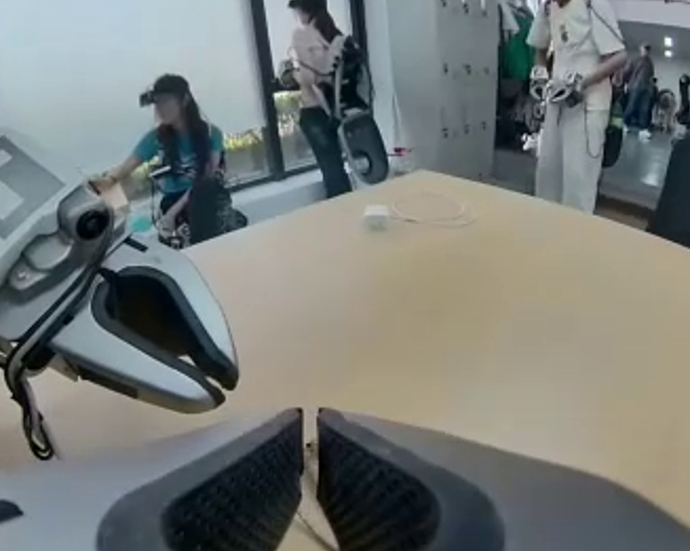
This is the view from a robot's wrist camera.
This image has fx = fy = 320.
Which is the more distant of the spot at (222, 269) and the spot at (418, 313)? Answer in a sentence.
Answer:
The more distant is the spot at (222, 269).
distance from the spot at (423, 165) to the spot at (222, 269) (cm)? Tell me briefly.
Answer:
Best guess: 221.1 cm.
Depth reading at the spot at (72, 243) (cm)? Tell me briefly.
Answer:
About 13.8 cm from the camera.
how about the spot at (195, 252), is it farther than 70 cm from the camera
Answer yes or no.
Answer:
no
which one is more distant the spot at (349, 207) or the spot at (423, 165)
Answer in a sentence.
Answer:
The spot at (423, 165) is more distant.
